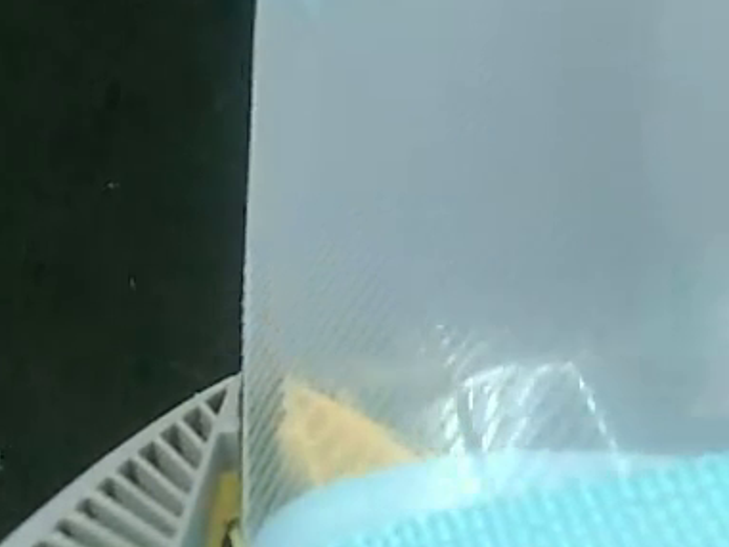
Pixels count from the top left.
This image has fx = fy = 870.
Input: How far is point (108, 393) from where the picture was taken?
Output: 21.1cm
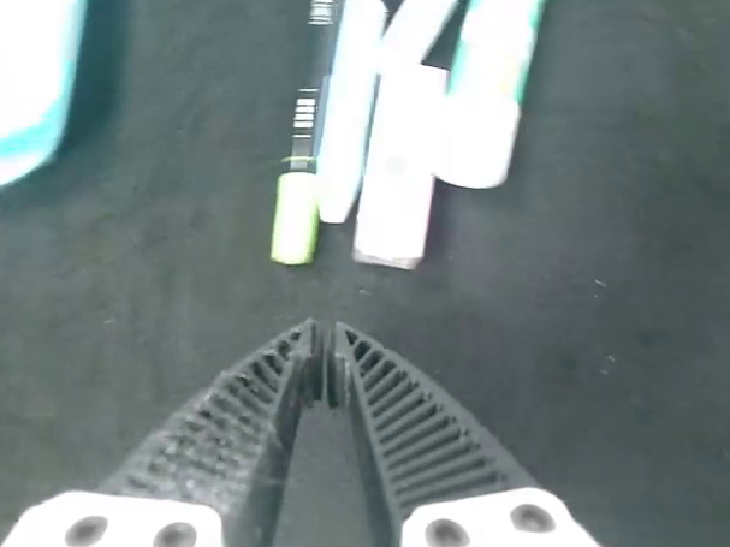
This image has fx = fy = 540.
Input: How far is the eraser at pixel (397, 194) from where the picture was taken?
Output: 15.9cm
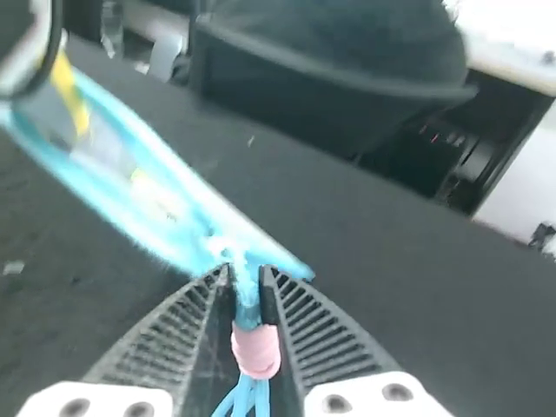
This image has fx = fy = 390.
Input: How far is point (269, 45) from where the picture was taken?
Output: 53.9cm
